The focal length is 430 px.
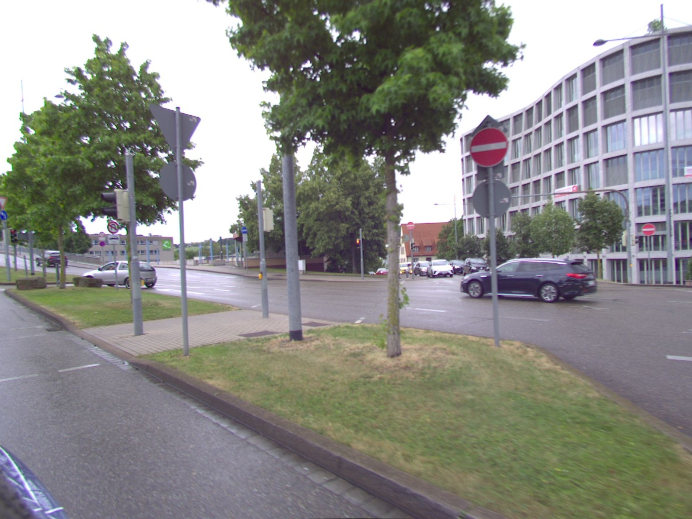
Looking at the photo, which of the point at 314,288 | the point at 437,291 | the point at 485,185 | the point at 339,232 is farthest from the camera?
the point at 485,185

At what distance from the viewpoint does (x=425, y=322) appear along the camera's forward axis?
1027 cm

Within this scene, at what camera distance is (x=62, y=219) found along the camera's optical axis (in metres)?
19.4

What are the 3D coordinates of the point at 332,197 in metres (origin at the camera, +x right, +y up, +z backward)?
(-0.98, 4.48, -32.23)

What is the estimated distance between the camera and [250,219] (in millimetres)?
37588

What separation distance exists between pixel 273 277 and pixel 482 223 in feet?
160

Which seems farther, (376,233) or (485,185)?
(485,185)

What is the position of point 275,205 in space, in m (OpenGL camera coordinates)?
(-6.47, 4.84, -40.14)

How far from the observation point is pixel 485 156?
259 inches

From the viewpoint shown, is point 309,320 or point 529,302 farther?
point 529,302

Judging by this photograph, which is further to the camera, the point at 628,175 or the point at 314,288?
the point at 628,175

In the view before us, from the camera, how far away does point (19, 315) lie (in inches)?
511

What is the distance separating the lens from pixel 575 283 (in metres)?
13.7

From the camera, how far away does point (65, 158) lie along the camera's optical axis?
12337mm

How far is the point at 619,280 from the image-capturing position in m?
13.0

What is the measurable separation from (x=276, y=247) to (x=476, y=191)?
45.0 meters

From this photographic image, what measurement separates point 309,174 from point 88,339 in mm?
31098

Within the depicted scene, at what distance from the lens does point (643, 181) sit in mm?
43308

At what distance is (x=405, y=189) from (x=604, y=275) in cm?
1028

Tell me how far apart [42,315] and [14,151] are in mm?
10158

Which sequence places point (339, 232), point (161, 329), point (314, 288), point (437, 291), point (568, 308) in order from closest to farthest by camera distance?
point (161, 329) → point (568, 308) → point (437, 291) → point (314, 288) → point (339, 232)

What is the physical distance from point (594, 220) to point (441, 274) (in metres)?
12.5

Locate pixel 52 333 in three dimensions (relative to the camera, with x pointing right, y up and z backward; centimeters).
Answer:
(-640, -157, -967)
